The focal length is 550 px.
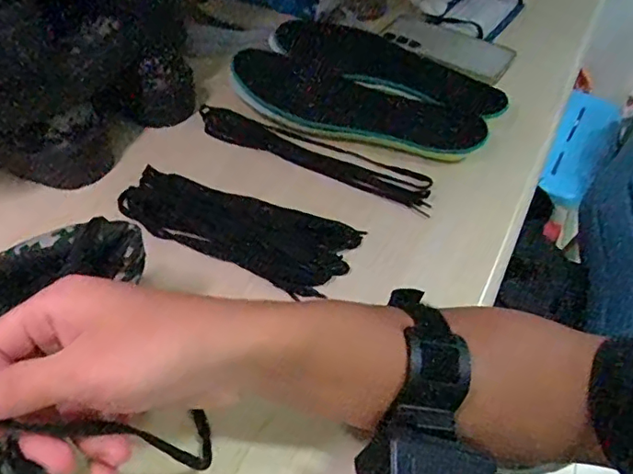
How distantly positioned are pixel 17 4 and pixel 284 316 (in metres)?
0.307

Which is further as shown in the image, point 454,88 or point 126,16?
point 454,88

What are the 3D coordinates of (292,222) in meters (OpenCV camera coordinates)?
(-0.020, -0.012, 0.448)

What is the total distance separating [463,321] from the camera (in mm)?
332

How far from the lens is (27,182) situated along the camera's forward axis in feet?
1.546

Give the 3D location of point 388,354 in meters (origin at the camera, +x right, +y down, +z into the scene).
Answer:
(0.037, 0.060, 0.281)

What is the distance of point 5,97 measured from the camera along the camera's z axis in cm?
39.8

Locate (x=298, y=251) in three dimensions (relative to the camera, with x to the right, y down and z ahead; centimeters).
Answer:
(-1.4, 1.1, 42.8)

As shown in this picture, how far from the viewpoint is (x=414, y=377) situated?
28.2 cm

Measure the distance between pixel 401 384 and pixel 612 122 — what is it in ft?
3.388

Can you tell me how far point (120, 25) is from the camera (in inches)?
18.06

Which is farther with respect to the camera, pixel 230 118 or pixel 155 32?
pixel 230 118

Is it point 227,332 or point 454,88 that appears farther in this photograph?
point 454,88

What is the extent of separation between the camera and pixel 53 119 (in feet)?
1.396

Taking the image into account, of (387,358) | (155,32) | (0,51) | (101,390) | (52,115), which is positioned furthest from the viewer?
(155,32)

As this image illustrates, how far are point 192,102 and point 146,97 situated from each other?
57 millimetres

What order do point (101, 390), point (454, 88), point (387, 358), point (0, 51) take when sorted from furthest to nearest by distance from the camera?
point (454, 88)
point (0, 51)
point (387, 358)
point (101, 390)

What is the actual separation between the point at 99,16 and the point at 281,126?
0.602 feet

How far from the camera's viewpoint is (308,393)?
273 mm

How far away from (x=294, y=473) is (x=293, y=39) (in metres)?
0.460

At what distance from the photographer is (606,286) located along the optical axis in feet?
2.132

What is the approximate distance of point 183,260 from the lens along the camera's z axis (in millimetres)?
426

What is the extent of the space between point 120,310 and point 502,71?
23.07 inches
